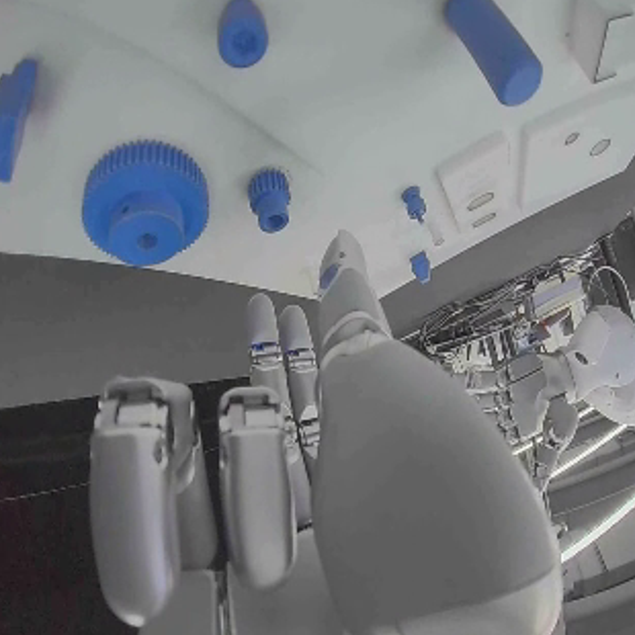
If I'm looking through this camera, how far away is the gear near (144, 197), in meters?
0.105 m.
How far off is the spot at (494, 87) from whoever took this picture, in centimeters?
Looks like 6.1 cm.
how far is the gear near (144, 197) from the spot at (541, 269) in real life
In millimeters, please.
Roughly 729 mm.
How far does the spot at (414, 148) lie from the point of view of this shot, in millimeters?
148 mm or so.
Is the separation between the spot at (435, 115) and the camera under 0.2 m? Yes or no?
yes
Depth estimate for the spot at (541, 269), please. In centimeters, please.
51.4 cm, roughly.
